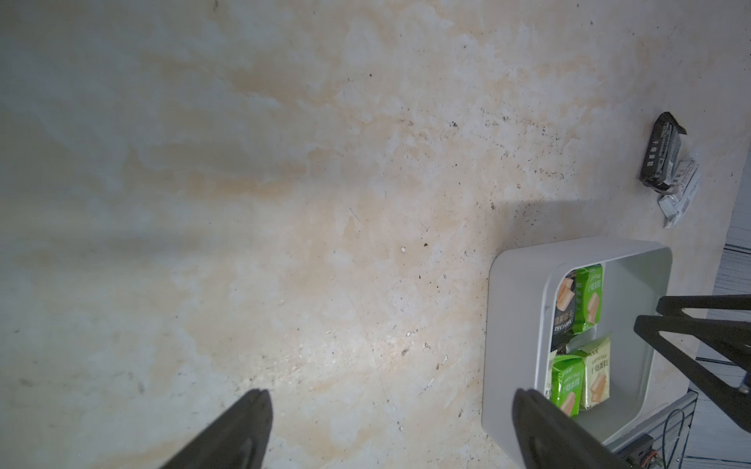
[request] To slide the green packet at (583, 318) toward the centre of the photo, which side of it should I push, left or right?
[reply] Right.
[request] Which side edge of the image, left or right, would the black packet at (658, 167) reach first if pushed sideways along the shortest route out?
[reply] Right.
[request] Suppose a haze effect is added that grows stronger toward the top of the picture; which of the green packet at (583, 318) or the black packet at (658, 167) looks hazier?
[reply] The black packet.
